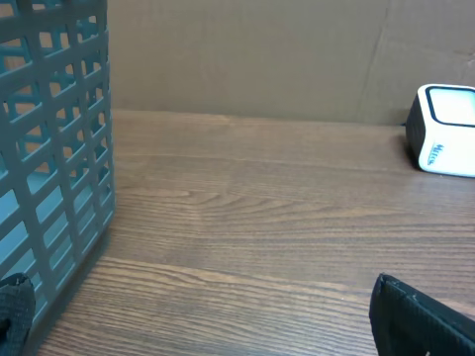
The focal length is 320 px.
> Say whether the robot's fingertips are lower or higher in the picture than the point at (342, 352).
Higher
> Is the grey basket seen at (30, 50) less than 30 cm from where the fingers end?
Yes
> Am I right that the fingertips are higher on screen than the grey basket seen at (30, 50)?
No
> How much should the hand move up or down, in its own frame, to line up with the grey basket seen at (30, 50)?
6.0 cm up
